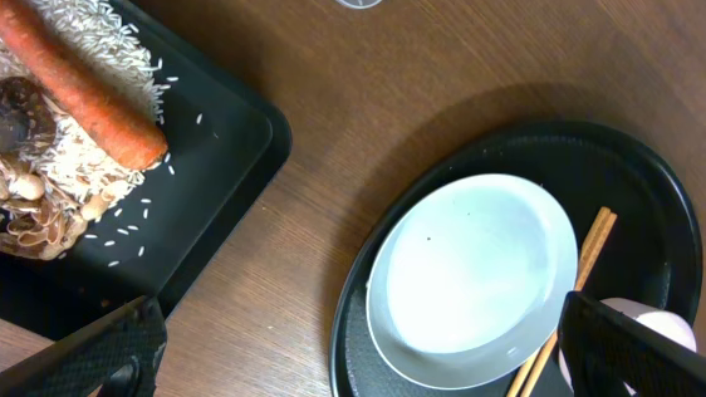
Of the two, the white bowl at x=474, y=271 and the carrot, the farther is the white bowl.
The white bowl at x=474, y=271 measures 19.0 centimetres across.
